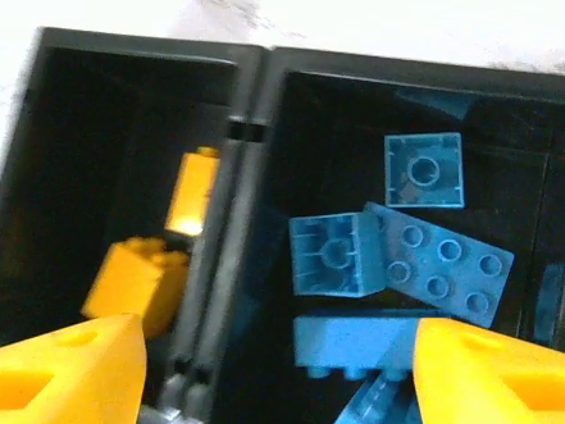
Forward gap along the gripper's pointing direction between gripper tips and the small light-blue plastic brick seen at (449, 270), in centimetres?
9.8 centimetres.
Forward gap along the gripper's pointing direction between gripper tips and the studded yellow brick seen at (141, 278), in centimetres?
12.5 centimetres.
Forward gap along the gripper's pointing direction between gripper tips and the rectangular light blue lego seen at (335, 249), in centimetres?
10.6 centimetres.
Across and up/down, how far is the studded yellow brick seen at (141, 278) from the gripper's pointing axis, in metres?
Left 0.068 metres; down 0.088 metres.
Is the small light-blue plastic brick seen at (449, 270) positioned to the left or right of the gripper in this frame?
Right.
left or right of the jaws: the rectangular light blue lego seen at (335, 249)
Right.
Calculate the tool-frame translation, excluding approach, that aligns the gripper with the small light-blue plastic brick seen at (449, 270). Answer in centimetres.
Right 6.9 centimetres; down 6.1 centimetres.
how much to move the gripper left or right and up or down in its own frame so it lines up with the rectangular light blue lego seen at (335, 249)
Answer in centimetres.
Right 2.3 centimetres; down 5.6 centimetres.
